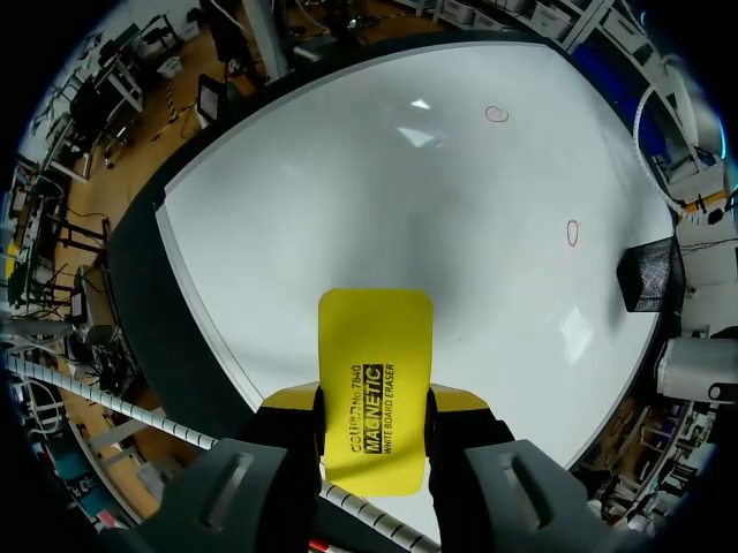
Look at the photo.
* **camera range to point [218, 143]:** 7.6in
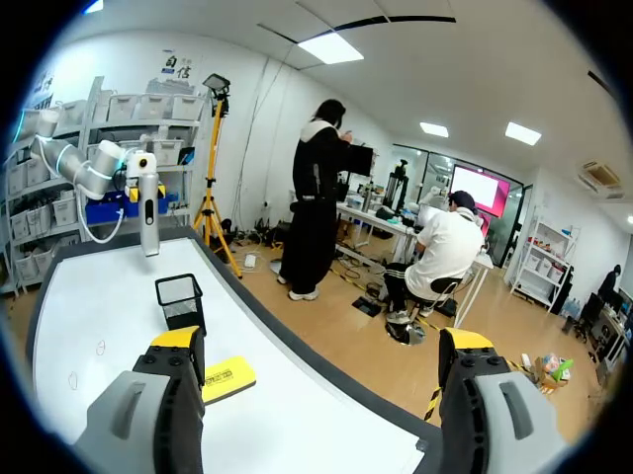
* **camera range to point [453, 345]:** 2.7in
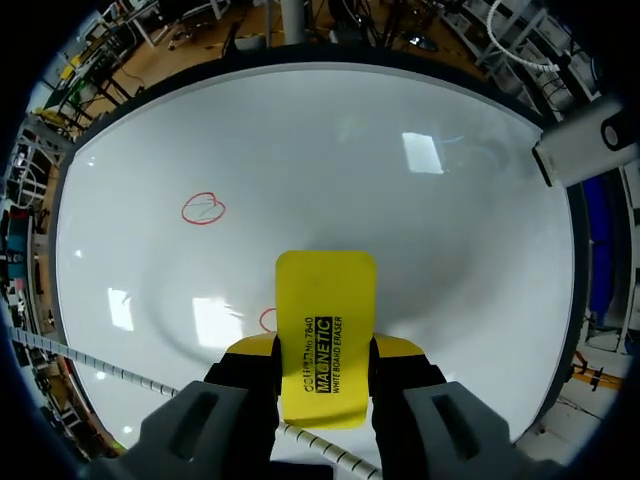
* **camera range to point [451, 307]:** 5.5in
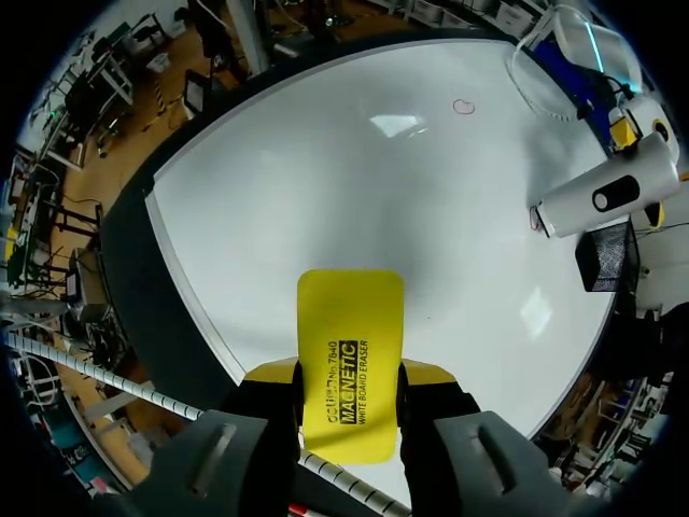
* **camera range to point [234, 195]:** 7.4in
